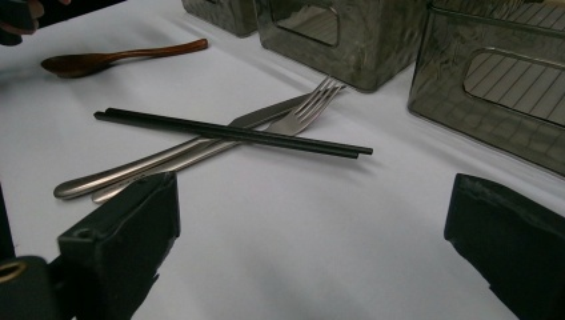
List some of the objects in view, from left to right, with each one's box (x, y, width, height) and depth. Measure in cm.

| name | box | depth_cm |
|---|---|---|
| wooden spoon | [41, 39, 167, 38] | 31.8 |
| silver knife | [53, 93, 257, 106] | 20.3 |
| silver fork | [92, 77, 253, 127] | 23.2 |
| black chopstick | [95, 108, 278, 51] | 25.6 |
| transparent gray plastic bin | [256, 0, 170, 92] | 21.6 |
| transparent gray plastic bin | [409, 0, 156, 176] | 22.1 |

